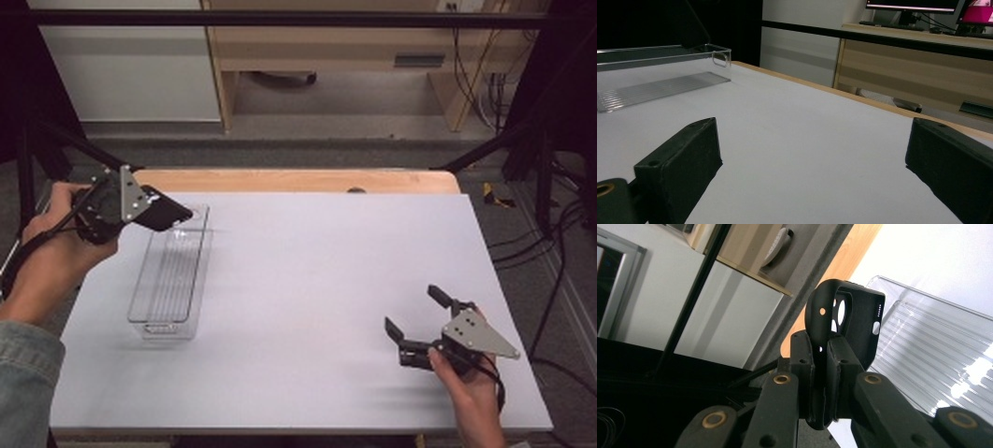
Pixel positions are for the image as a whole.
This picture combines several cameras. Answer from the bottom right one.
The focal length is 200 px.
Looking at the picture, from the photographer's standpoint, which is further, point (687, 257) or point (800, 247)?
point (800, 247)

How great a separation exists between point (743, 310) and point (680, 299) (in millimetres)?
394

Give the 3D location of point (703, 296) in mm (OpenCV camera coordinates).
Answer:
(-569, -242, 1241)

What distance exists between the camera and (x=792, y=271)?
1646mm

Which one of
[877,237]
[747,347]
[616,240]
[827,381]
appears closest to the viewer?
[827,381]

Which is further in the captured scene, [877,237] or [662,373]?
[662,373]

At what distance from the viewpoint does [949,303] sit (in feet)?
0.70

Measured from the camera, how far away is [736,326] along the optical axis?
4.759ft

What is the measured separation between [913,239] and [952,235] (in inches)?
1.97

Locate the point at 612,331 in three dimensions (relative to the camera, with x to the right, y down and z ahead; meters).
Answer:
(-0.994, -0.021, 1.090)

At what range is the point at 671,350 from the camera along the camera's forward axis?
3.332ft

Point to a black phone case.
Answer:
[851,317]

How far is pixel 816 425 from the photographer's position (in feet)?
0.30

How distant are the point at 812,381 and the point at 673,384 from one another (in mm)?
1230

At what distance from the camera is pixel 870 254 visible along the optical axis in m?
0.36

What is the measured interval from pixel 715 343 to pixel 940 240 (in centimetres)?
139.9

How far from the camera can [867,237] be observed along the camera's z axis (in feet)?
1.29

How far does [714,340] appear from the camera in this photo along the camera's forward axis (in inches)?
55.93
